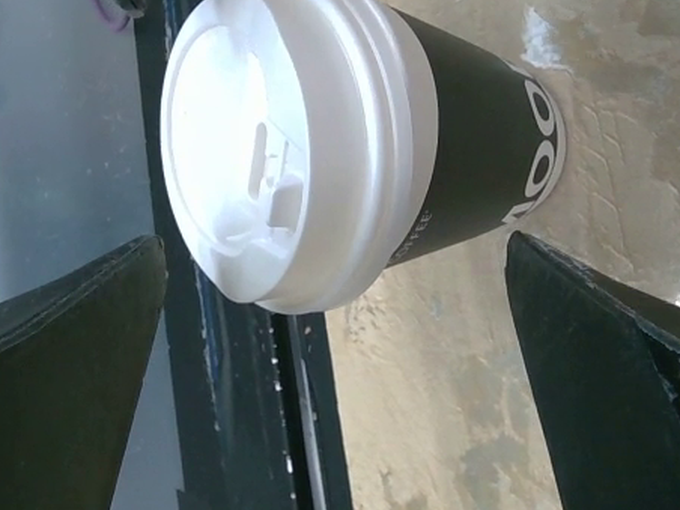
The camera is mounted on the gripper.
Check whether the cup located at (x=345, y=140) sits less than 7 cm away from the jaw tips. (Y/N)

Y

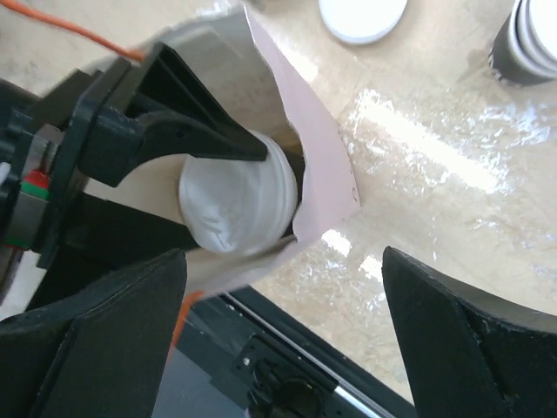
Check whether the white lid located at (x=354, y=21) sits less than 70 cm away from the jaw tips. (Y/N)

Y

